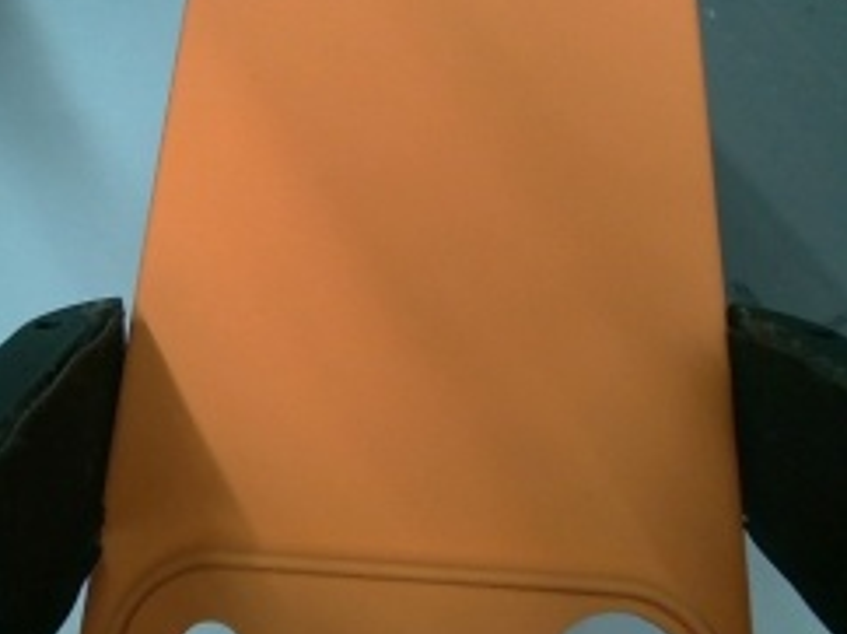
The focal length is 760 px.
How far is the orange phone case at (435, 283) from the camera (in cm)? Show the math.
Actual span ≈ 6.6 cm
Opposite edges: (141, 283), (719, 283)
Span in the image = 719 - 141 = 578 px
Distance = focal length × actual span / span in the image = 760 × 6.6 / 578 = 8.7 cm
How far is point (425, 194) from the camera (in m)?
0.088
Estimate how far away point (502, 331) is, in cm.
8.4
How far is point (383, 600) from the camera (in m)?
0.076
